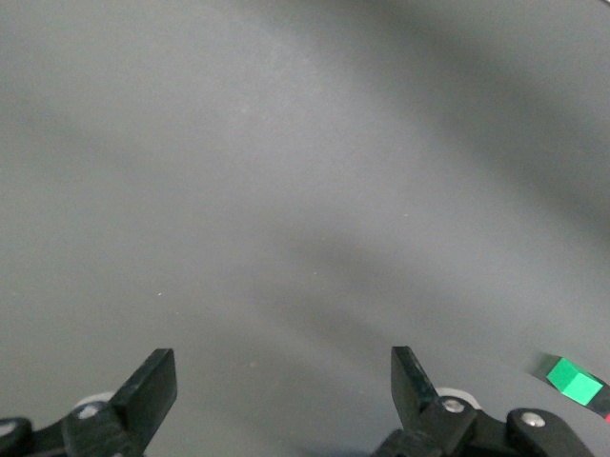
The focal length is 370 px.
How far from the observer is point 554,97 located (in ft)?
1.369

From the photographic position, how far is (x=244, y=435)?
53.8 centimetres

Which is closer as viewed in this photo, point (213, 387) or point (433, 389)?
point (433, 389)

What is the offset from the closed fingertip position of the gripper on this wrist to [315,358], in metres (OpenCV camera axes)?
(0.020, 0.110, 0.340)

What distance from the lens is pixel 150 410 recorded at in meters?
0.127

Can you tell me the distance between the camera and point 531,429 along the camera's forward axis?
0.093m

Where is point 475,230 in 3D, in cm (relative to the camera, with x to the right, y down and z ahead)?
(20.7, -0.2, 45.6)

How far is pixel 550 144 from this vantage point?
1.407 feet

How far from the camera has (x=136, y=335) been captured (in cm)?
51.0

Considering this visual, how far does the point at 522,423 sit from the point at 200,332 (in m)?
0.465

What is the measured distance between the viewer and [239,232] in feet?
1.546

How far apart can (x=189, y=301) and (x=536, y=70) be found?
1.659ft

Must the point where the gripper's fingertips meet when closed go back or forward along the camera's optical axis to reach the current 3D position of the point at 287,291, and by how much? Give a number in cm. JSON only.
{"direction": "forward", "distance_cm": 32.1}

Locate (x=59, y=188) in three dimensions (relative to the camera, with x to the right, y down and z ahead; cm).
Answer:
(-31.9, -5.6, 47.0)

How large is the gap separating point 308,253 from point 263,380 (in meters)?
0.196

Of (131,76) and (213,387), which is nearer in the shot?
(131,76)

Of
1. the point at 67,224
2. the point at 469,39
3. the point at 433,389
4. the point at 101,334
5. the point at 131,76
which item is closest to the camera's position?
the point at 433,389

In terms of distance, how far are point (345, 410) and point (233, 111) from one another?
0.429 metres

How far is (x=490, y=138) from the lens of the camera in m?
0.431

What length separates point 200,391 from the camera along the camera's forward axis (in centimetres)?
52.5

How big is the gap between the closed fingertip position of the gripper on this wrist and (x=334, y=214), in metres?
0.310

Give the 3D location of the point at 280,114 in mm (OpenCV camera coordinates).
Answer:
(-32, -140, 437)

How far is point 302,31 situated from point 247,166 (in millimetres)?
165

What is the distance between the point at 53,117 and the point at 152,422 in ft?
1.515

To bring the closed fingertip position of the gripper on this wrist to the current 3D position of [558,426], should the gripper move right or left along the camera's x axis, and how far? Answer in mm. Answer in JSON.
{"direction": "right", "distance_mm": 75}

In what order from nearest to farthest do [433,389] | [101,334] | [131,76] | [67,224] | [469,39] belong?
[433,389]
[469,39]
[131,76]
[67,224]
[101,334]
